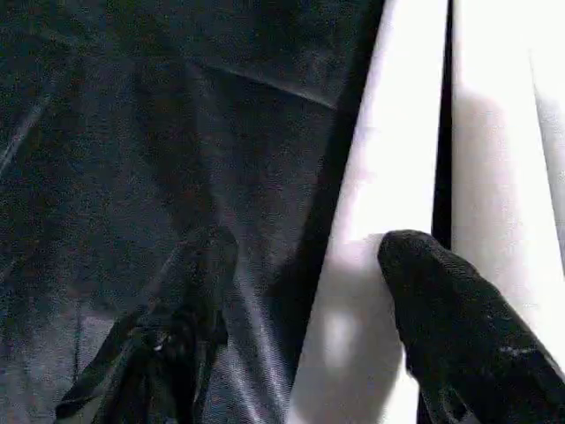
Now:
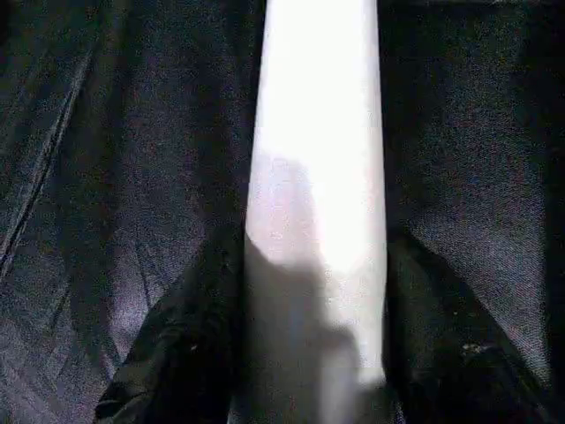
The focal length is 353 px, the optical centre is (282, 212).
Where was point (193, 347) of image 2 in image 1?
on the gripper
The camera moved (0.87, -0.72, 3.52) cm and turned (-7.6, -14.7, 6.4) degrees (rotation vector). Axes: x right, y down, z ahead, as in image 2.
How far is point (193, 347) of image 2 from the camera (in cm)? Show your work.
In image 1: it moves with the camera, so can't triangulate
Depth ≈ 6.4 cm
